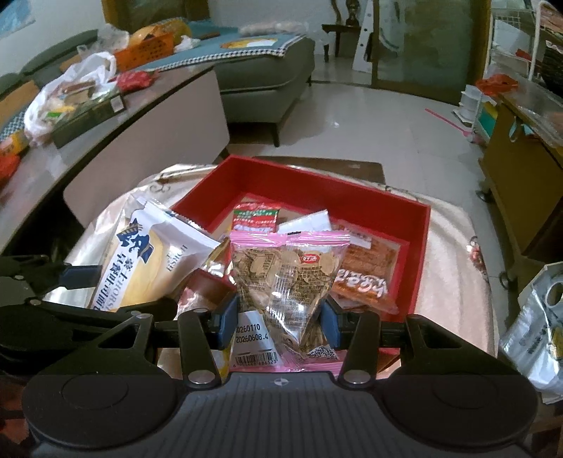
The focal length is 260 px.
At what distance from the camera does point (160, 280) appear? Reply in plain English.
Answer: The depth of point (160, 280) is 6.3 in.
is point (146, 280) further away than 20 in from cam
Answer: no
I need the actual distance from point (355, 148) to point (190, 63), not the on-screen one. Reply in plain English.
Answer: The distance from point (355, 148) to point (190, 63) is 28.2 in.
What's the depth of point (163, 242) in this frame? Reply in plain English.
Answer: The depth of point (163, 242) is 6.6 in.
